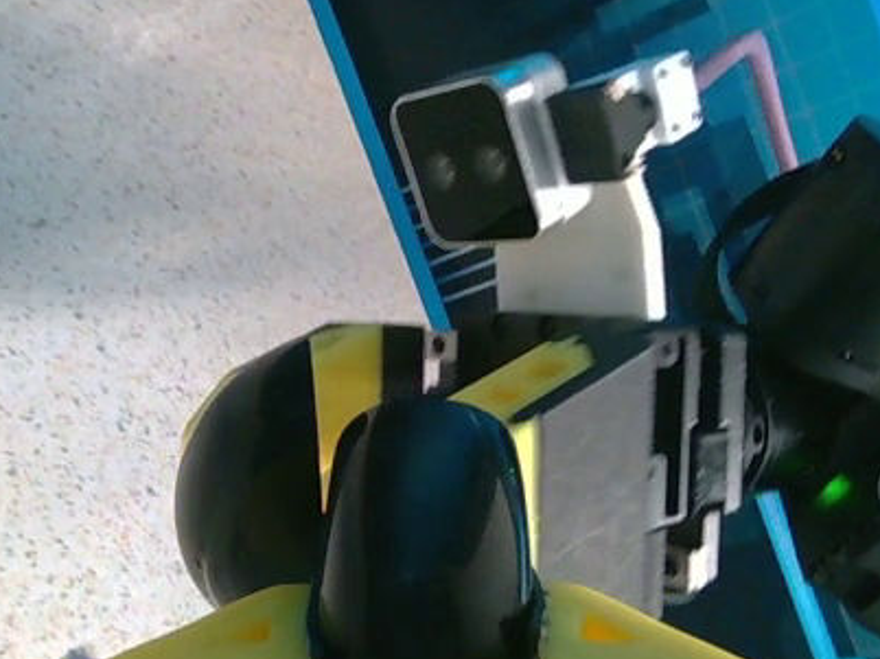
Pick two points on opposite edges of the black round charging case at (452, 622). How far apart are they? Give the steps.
True size: about 2.1 cm
Endpoints: (309, 622), (539, 622)
Size in the image = 539 - 309 = 230 px
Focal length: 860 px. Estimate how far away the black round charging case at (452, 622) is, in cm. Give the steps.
Depth = focal length * true size / size in the image = 860 * 2.1 / 230 = 7.9 cm
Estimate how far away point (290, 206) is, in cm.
58.8
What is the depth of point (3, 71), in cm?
38.8
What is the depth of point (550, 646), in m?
0.077
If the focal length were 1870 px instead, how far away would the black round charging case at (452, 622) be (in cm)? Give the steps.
Depth = focal length * true size / size in the image = 1870 * 2.1 / 230 = 17.1 cm
